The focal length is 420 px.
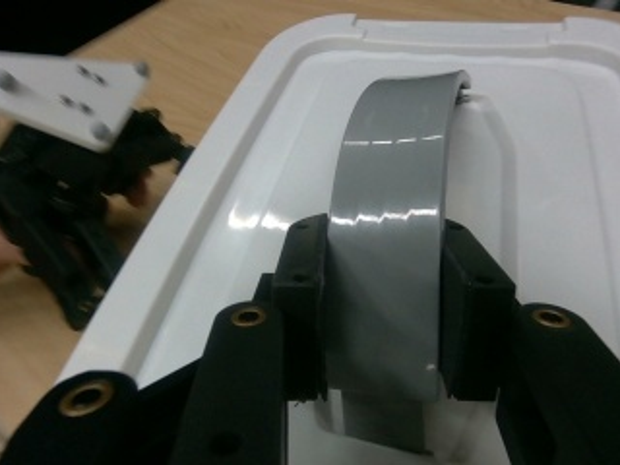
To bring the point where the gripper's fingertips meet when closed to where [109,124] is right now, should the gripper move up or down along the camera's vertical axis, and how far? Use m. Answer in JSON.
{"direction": "up", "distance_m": 0.053}

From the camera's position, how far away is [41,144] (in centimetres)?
20.2

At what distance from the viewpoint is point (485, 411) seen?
3.49 inches

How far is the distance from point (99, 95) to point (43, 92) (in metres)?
0.02

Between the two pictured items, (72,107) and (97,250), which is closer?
(72,107)

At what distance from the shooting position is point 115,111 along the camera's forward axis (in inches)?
7.48

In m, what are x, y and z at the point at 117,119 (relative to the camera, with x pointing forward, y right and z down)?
(0.189, -0.084, -0.050)

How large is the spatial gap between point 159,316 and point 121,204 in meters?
0.25

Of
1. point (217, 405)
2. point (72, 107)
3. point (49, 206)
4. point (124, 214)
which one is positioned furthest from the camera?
point (124, 214)

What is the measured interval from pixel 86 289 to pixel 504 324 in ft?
0.67

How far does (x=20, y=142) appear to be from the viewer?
0.637 feet

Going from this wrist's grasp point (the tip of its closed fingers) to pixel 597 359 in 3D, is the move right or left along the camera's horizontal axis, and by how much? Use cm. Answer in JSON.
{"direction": "right", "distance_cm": 2.6}

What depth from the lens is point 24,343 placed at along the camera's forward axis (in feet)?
0.93

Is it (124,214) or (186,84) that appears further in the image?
(186,84)

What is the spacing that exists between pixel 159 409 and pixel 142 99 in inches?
17.39

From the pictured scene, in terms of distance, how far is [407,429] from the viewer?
92mm

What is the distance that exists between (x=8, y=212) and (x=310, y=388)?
193 mm

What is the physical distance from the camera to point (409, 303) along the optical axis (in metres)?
0.09

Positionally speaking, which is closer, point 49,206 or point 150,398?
point 150,398

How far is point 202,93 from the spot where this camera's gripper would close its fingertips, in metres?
0.38

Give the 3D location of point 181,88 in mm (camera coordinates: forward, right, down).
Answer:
(449, -135, -152)

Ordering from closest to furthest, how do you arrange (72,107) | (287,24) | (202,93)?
(72,107) → (202,93) → (287,24)

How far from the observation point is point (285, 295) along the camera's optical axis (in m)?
0.07

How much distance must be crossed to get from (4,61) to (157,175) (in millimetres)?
192

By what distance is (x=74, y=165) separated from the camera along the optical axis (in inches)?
8.44

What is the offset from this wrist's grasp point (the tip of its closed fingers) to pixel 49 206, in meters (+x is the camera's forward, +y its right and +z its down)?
(0.100, -0.142, -0.019)

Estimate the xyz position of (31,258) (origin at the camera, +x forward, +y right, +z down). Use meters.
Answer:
(0.211, -0.135, 0.013)
